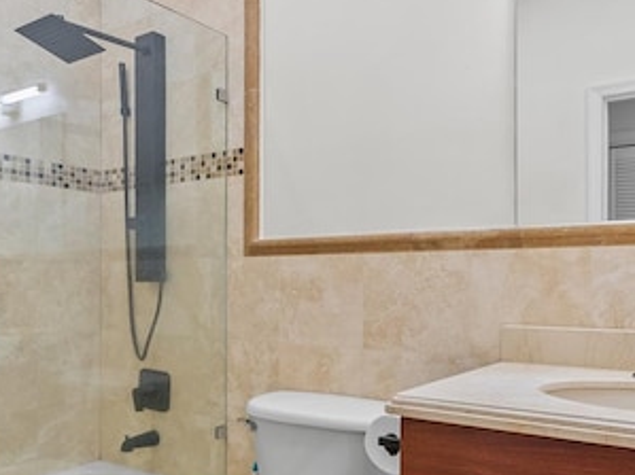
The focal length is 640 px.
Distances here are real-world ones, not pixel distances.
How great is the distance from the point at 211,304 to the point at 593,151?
1240 mm

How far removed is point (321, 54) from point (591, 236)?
38.1 inches

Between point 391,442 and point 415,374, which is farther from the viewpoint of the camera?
point 415,374

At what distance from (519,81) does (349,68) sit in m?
0.52

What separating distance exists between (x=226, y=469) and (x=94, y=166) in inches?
43.6

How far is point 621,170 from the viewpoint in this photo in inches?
58.2

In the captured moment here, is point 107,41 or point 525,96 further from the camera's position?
point 107,41

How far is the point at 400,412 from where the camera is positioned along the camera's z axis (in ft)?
3.51

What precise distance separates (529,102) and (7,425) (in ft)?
5.82

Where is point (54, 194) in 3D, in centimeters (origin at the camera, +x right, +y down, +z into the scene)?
(-86, -14, 211)

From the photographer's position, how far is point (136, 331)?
2.15 metres

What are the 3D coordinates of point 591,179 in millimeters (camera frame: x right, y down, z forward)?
(633, -130, 1511)

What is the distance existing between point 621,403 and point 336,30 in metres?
1.30

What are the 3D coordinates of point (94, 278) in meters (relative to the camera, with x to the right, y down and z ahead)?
(-0.74, 0.14, 2.14)

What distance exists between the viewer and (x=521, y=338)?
5.00ft

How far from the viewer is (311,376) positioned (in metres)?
1.89

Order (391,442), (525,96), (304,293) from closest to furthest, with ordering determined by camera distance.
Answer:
(391,442) → (525,96) → (304,293)

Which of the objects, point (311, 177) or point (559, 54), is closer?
point (559, 54)

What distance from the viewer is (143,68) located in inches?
86.0

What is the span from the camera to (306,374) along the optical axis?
190 cm

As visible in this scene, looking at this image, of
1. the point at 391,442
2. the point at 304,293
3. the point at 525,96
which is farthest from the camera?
the point at 304,293

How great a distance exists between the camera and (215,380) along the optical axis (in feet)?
6.92

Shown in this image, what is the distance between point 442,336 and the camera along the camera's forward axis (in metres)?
1.66
